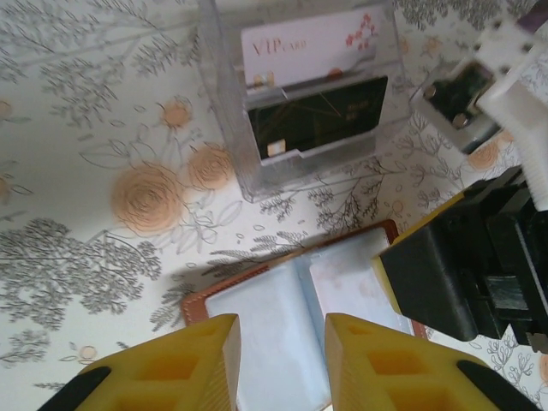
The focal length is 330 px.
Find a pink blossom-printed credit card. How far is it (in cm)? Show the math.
Location: (294, 51)
Edges: (309, 18), (320, 77)
Span in the image = sqrt((320 - 309)**2 + (77 - 18)**2) = 60 px
Actual span ~ 3.3 cm
Distance from the camera = focal length * actual span / span in the image = 330 * 3.3 / 60 = 18.1 cm
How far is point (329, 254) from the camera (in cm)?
21.9
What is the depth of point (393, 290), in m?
0.18
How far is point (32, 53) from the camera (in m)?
0.18
